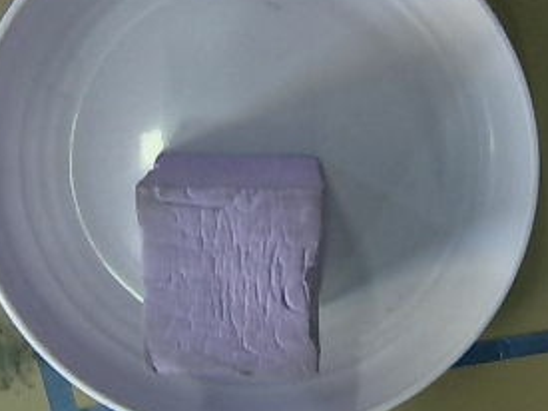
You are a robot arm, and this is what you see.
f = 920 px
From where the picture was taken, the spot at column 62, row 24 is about 31.5 cm away.
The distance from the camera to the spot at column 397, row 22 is 32.4 cm.
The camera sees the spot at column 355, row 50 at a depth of 32.9 cm.
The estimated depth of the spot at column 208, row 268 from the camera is 31.4 cm.
